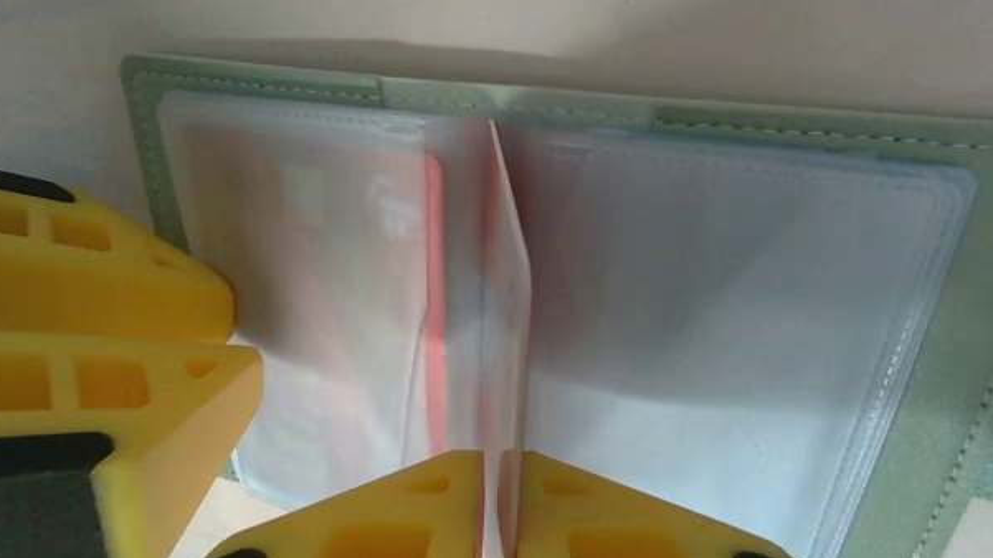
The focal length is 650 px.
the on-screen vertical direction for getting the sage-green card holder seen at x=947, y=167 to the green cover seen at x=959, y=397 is down
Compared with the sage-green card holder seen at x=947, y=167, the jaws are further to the left in the image.
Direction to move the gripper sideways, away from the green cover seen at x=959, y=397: left.
